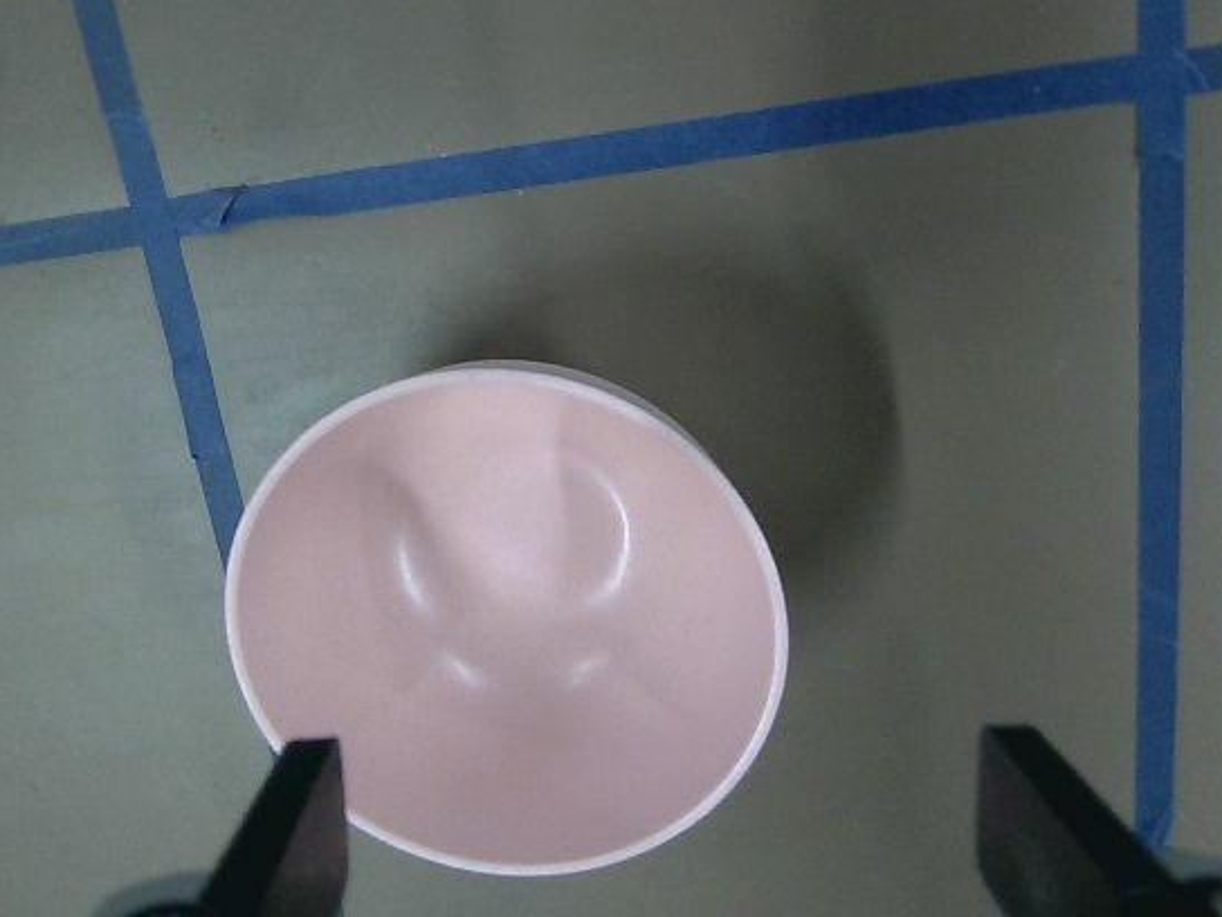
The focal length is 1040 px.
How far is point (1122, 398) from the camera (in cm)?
24.5
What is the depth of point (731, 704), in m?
0.23
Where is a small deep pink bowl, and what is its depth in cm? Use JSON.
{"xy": [499, 580], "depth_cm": 27.1}
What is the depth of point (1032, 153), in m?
0.23
